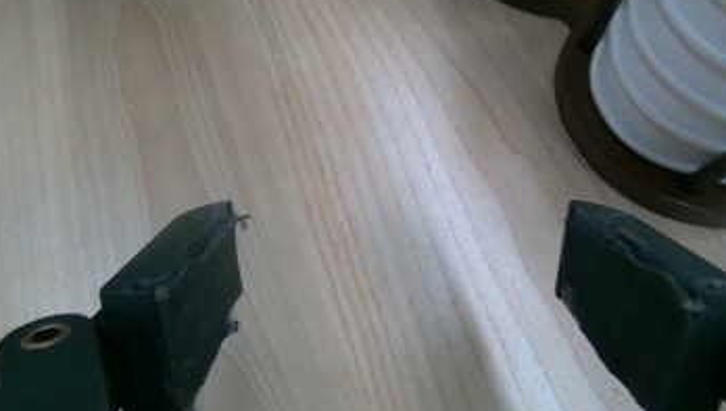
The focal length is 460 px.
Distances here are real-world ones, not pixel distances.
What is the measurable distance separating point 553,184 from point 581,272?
8.5 cm

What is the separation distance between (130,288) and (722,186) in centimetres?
17.8

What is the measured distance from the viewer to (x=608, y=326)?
0.269ft

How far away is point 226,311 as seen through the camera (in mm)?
88

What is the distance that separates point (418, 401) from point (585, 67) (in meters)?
0.136

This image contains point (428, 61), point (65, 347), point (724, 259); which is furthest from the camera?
point (428, 61)

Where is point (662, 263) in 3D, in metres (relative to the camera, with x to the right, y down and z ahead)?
(0.046, 0.009, 0.070)

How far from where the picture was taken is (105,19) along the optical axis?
0.213 metres

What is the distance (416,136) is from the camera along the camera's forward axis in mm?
178

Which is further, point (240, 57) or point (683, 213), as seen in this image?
point (240, 57)

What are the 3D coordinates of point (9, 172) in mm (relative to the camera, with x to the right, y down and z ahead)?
(-146, -14, 185)

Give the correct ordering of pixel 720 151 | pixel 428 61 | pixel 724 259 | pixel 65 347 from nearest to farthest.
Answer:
1. pixel 65 347
2. pixel 720 151
3. pixel 724 259
4. pixel 428 61

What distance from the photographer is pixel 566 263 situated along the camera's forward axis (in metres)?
0.094

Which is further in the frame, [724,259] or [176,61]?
[176,61]

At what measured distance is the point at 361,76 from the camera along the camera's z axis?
0.626 ft

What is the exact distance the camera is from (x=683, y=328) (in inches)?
2.53

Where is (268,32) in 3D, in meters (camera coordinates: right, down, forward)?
(-0.043, -0.078, 0.203)

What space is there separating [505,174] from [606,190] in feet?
0.119

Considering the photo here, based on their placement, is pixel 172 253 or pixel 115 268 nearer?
pixel 172 253

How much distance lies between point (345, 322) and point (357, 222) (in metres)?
0.036

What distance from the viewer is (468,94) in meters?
0.184

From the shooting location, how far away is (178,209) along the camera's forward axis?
0.174 m

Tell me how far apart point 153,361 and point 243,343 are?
9.1 cm
